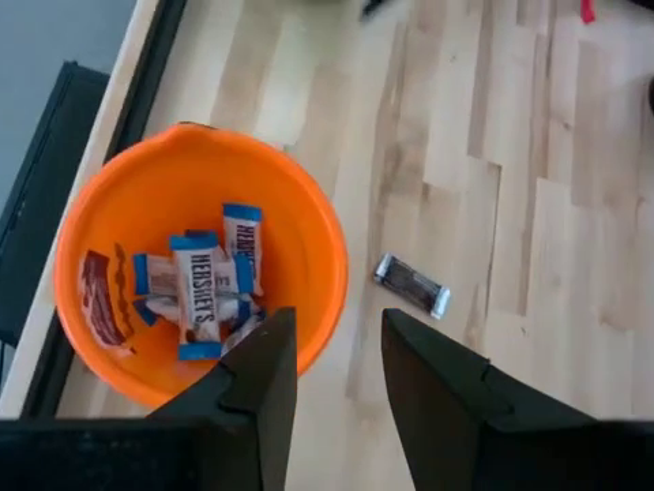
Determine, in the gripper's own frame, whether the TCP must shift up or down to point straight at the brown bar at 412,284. Down
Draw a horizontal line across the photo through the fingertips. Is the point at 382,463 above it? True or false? False
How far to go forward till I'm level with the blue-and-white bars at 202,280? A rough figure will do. 8 in
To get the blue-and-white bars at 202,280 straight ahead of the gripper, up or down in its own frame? Down
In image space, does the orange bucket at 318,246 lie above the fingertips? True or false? True
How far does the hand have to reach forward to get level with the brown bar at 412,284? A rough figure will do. 11 in
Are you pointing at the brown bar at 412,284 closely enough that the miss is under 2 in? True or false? False
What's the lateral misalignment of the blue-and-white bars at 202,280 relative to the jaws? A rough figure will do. 3 in to the left
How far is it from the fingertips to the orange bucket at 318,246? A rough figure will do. 7 in
